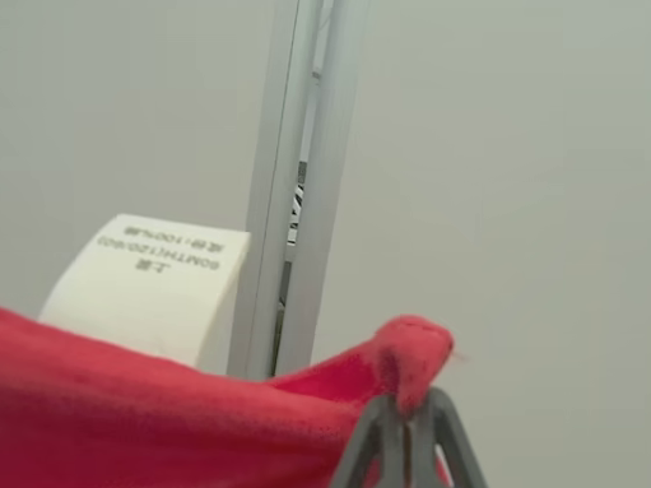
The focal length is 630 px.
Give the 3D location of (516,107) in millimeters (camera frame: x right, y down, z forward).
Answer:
(162, -115, 542)

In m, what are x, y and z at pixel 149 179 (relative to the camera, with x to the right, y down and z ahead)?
(-0.161, -0.057, 0.622)

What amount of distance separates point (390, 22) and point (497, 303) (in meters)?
0.257

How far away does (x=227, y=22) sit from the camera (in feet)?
2.001

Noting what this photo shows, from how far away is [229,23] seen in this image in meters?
0.609

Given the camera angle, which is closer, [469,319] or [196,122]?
[469,319]

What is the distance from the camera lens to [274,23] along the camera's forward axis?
599mm

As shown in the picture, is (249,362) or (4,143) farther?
(4,143)

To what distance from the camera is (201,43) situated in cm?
61.5

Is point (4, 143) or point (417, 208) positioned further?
point (4, 143)

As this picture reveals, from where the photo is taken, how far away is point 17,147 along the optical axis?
2.143 ft

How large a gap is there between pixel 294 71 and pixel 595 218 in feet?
0.959

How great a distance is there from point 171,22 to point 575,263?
0.419 m

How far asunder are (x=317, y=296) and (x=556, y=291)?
0.214 meters

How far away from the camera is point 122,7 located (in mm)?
632

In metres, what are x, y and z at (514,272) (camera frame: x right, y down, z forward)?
(0.165, 0.023, 0.538)

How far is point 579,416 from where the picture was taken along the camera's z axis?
51.2 cm

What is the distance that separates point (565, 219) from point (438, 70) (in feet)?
0.547

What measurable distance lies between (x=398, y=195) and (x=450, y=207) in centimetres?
4.8

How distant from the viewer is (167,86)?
0.621 meters

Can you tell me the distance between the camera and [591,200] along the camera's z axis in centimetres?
52.4
